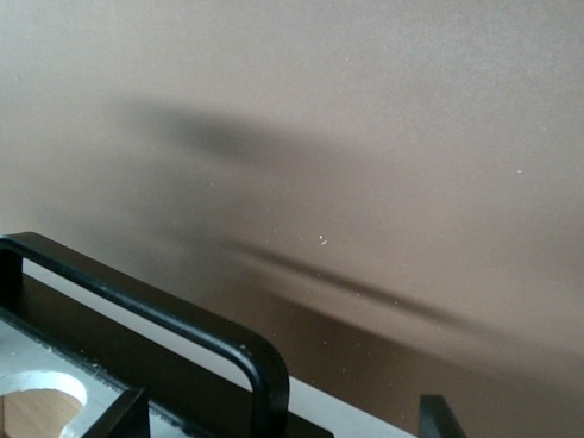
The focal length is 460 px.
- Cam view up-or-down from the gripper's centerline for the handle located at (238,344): Up
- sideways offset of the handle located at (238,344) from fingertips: Left: 15mm
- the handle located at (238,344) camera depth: 147mm
